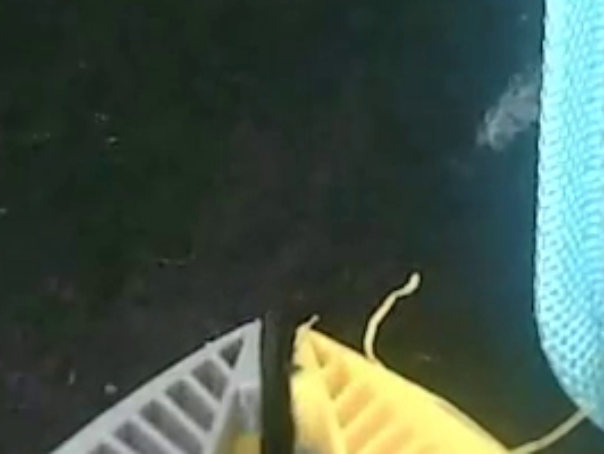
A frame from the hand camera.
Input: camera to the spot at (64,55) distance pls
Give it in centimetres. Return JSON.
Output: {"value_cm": 13.8}
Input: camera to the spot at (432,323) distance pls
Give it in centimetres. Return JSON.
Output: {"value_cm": 13.6}
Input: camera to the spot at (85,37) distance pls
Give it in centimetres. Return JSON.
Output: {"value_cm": 13.8}
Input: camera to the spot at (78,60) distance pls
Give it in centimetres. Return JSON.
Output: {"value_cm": 13.8}
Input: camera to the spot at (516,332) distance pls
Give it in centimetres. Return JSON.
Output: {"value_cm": 13.6}
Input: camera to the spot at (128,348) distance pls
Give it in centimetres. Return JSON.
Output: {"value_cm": 13.6}
